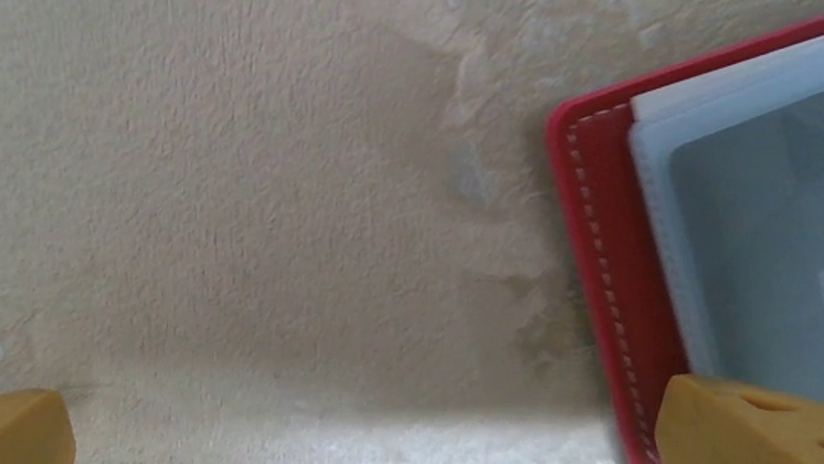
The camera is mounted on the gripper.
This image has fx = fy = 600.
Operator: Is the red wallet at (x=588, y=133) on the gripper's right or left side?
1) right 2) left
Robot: 1) right
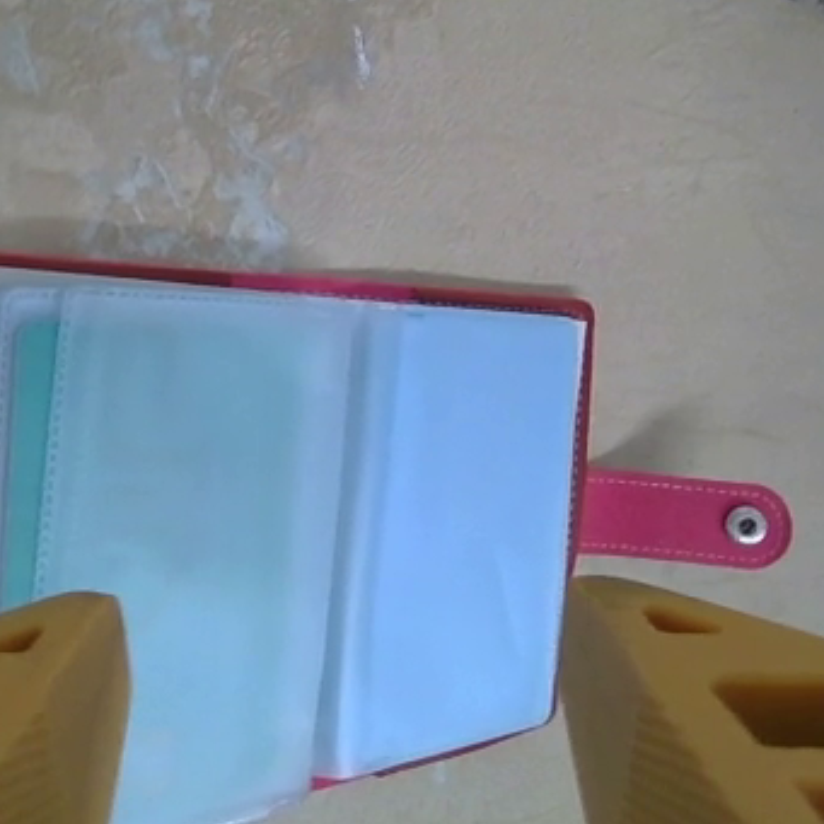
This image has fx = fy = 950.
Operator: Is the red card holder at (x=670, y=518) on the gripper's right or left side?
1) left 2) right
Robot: 2) right
